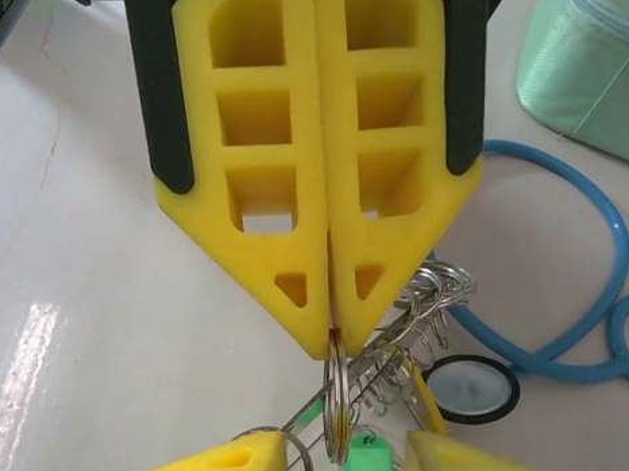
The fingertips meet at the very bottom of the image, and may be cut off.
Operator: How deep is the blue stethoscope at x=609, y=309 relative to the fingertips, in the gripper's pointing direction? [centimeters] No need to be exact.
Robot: 19 cm.
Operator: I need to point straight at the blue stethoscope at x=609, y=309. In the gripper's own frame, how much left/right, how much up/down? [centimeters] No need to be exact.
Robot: Right: 15 cm, then down: 8 cm.
